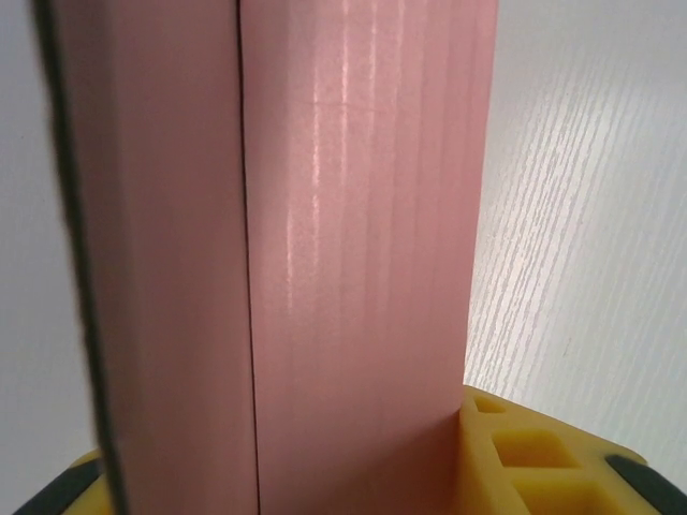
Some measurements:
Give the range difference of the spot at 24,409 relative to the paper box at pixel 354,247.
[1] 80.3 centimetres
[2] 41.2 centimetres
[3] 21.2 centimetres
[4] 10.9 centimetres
[4]

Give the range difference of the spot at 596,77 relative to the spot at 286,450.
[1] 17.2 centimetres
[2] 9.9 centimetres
[2]

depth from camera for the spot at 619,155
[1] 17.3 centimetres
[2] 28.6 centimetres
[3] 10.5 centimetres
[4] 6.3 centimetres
[1]

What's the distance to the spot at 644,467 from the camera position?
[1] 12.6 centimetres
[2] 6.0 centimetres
[2]

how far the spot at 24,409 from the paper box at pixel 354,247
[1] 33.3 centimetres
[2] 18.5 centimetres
[2]

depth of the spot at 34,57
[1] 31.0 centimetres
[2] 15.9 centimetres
[2]

